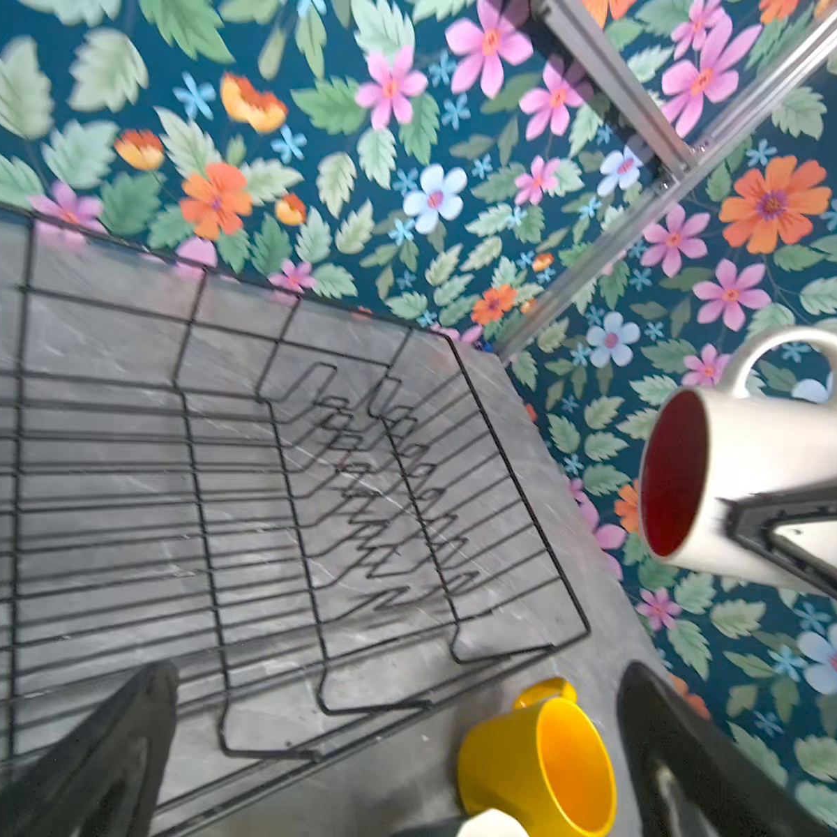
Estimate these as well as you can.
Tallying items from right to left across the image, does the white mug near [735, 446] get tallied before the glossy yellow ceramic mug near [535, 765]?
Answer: Yes
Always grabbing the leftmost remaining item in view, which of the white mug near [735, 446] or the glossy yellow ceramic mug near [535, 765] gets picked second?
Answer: The white mug
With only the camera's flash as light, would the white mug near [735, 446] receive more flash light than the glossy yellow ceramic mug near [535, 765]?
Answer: Yes
